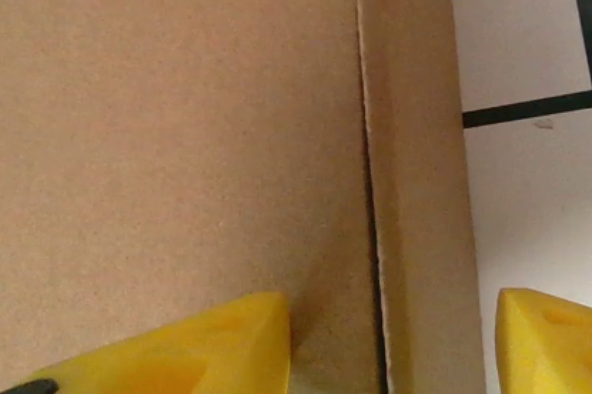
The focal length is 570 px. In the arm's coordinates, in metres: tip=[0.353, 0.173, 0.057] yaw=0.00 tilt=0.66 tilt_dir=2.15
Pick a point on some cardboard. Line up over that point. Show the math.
Cardboard: pixel (159, 62)
Spot straight below the gripper: (391, 322)
Error right in the picture ≈ -0.041 m
Error up in the picture ≈ 0.046 m
Picture right, in the arm's axes = (cos(yaw), sin(yaw)) = (cos(0.00), sin(0.00)) = (1.000, 0.000)
Picture up, in the arm's axes = (-sin(yaw), cos(yaw)) = (0.000, 1.000)
Move = error right * picture right + error up * picture up = -0.041 * (1.000, 0.000) + 0.046 * (0.000, 1.000) = (-0.041, 0.046) m
Goal = tip + move = (0.353, 0.173) + (-0.041, 0.046) = (0.312, 0.219) m
Distance to move = sqrt((-0.041)^2 + 0.046^2) = 0.062 m
Lined up before moving (within 0.02 m)? 0.062 >= 0.02, so no
